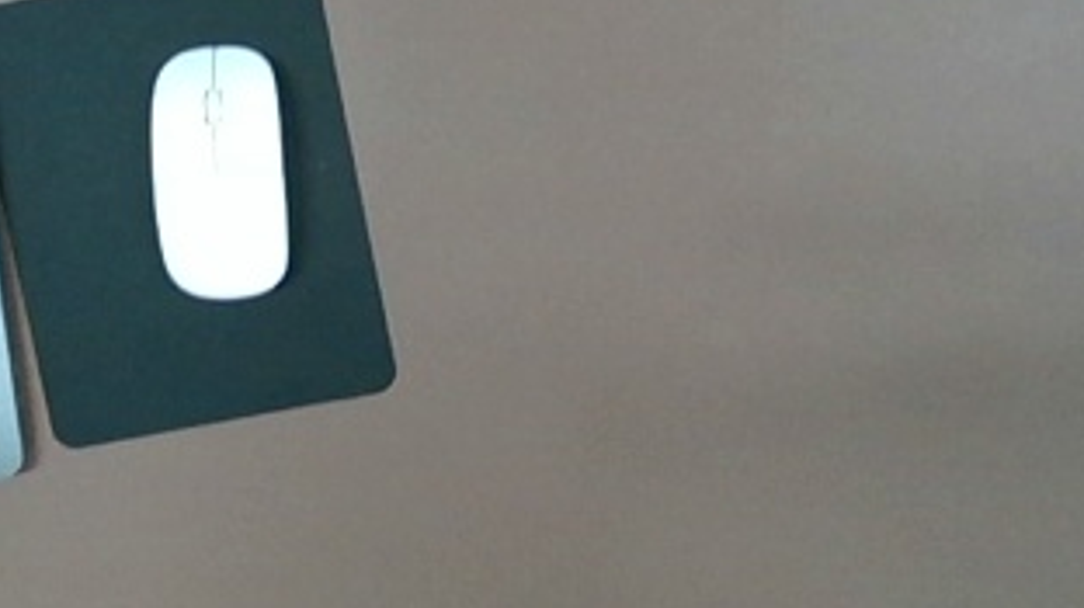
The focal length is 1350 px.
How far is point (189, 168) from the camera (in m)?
0.597
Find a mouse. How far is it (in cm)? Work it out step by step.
Pixel: (213, 109)
Edge pixels: (211, 46), (226, 299)
Span in pixels = √((226 − 211)² + (299 − 46)²) = 253 px
Real span ≈ 11.4 cm
Depth = focal length × real span / span in pixels = 1350 × 11.4 / 253 = 60.8 cm
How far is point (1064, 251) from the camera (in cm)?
60.7
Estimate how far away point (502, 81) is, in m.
0.610
